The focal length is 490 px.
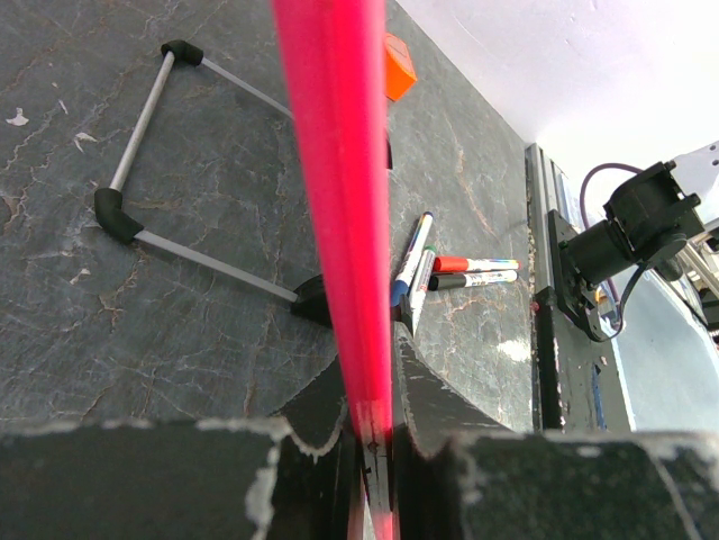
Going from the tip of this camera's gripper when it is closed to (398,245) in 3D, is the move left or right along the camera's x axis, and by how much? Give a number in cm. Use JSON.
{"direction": "right", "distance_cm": 2.3}

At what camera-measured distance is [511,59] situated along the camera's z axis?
2.383ft

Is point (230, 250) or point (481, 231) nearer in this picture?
point (230, 250)

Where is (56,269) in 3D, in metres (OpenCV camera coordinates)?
(-0.116, 0.000, 0.191)

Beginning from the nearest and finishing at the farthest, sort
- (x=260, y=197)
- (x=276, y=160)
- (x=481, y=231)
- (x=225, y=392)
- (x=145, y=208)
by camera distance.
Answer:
(x=225, y=392)
(x=145, y=208)
(x=260, y=197)
(x=276, y=160)
(x=481, y=231)

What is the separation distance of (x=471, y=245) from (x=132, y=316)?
12.26 inches

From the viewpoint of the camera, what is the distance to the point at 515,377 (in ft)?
1.220

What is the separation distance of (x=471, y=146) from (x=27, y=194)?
480 mm

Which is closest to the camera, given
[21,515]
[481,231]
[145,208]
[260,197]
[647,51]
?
[21,515]

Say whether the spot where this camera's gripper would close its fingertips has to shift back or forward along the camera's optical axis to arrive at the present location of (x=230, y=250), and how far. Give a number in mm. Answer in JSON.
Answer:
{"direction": "forward", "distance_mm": 104}

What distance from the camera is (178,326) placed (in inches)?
8.33

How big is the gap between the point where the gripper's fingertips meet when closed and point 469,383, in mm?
200

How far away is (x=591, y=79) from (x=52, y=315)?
778mm

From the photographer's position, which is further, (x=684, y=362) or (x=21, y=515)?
(x=684, y=362)

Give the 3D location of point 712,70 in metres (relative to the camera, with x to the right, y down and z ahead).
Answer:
(0.518, -0.292, 0.680)

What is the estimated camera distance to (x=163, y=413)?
0.189 meters

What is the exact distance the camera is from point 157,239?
0.224 m

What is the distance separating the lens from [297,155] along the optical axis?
333mm

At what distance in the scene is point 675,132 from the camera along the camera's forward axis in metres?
0.747

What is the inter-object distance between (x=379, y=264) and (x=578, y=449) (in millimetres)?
28

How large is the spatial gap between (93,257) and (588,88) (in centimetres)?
75.4

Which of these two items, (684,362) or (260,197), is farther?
(684,362)

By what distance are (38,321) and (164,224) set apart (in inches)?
2.85

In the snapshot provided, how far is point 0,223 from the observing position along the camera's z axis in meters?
0.187

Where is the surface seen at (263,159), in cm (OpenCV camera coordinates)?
(-6.0, -6.9, 30.8)

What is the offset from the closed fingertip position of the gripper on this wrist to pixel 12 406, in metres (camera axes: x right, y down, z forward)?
(-0.117, 0.025, 0.011)

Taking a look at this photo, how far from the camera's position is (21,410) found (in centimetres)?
16.1
